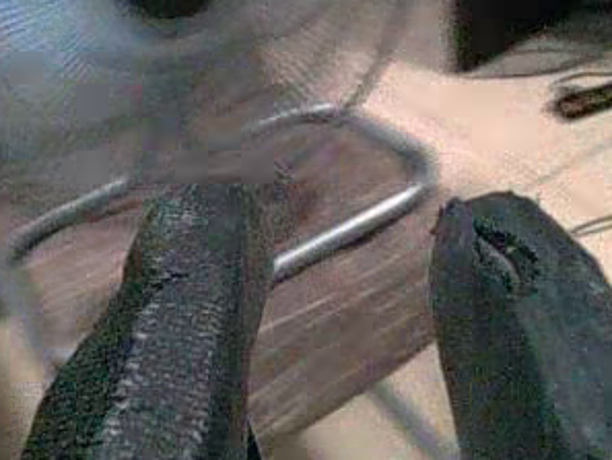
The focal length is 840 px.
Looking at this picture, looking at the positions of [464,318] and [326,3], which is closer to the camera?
[464,318]

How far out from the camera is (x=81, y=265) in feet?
2.378

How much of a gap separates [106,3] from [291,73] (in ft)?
0.707

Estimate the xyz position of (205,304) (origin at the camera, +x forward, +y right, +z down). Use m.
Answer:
(0.071, -0.009, 0.006)

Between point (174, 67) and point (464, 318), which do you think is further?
point (174, 67)

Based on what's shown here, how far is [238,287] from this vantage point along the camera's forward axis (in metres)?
0.076

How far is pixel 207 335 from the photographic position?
0.069 meters

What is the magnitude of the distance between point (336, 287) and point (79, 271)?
0.229 metres

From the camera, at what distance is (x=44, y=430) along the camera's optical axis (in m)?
0.065

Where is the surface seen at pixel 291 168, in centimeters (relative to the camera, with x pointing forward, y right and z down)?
(79.7, -1.4, -5.9)

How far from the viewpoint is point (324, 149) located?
810mm

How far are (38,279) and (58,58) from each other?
23.1 centimetres

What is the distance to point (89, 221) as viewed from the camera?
765 millimetres

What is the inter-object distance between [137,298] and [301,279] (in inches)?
22.85

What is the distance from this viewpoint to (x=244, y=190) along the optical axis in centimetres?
9.1

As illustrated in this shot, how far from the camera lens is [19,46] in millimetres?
559

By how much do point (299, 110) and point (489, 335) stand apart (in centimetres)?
73.5

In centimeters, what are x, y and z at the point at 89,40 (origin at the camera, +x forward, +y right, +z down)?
(56.9, -15.0, -13.1)

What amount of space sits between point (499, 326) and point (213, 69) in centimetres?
59.1

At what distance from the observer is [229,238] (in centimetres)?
8.1
